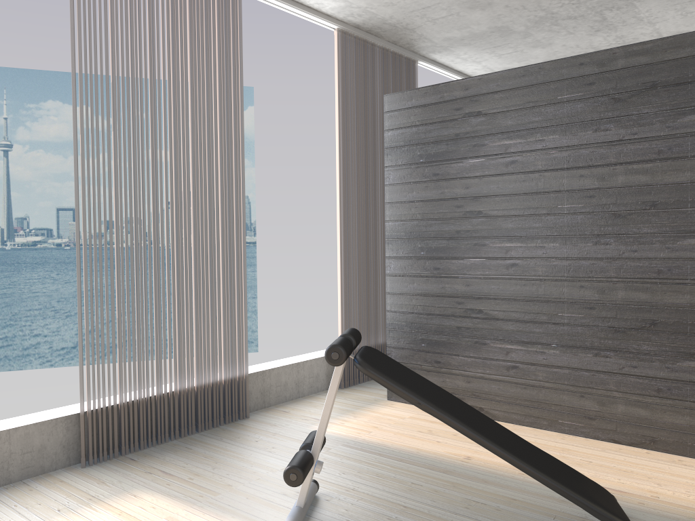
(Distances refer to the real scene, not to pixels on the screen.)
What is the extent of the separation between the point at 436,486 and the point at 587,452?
3.09 ft

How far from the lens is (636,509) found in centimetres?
248

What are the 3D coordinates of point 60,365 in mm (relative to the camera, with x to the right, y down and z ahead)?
(-14352, 5270, 30054)

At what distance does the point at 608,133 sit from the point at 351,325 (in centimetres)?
231

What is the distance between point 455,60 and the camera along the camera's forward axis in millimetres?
5470

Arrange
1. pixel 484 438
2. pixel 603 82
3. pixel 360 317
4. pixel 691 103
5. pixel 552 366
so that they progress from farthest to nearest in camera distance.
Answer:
1. pixel 360 317
2. pixel 552 366
3. pixel 603 82
4. pixel 691 103
5. pixel 484 438

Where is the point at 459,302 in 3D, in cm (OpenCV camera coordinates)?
(72, 27, 387)

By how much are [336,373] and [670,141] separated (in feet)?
6.93

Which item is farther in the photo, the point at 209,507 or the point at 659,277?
the point at 659,277

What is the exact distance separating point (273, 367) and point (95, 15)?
2.39 m

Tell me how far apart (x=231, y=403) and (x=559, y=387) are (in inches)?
78.4

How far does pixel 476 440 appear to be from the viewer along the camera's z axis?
2146mm

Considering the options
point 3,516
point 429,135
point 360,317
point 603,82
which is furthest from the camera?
point 360,317

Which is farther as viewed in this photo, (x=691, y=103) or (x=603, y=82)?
(x=603, y=82)

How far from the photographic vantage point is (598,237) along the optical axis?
10.8 feet

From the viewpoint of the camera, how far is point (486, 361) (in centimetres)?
376

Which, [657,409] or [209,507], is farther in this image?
[657,409]

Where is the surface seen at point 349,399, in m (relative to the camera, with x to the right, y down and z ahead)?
(0.01, 0.99, 4.27)

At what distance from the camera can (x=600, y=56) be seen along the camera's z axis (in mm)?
3273

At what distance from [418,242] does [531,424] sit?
1.34 metres

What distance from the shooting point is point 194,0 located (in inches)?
138

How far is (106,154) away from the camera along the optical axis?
30.6m

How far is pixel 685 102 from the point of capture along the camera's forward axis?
9.91 ft
